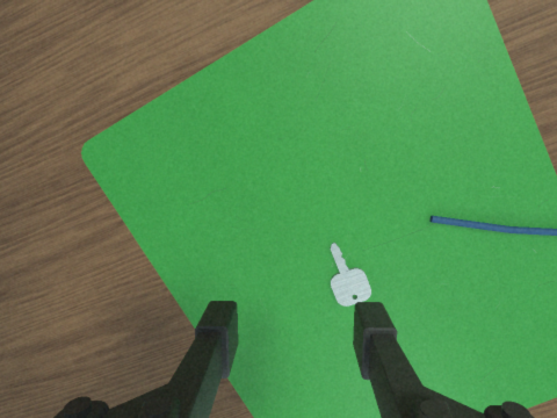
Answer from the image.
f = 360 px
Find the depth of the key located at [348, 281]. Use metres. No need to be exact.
About 0.26 m
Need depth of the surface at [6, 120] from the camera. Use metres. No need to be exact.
About 0.26 m
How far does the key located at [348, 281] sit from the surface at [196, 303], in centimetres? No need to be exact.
About 12 cm
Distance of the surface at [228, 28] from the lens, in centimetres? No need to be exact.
About 23 cm
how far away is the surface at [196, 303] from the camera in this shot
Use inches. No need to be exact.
About 11 in
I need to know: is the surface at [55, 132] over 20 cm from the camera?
Yes
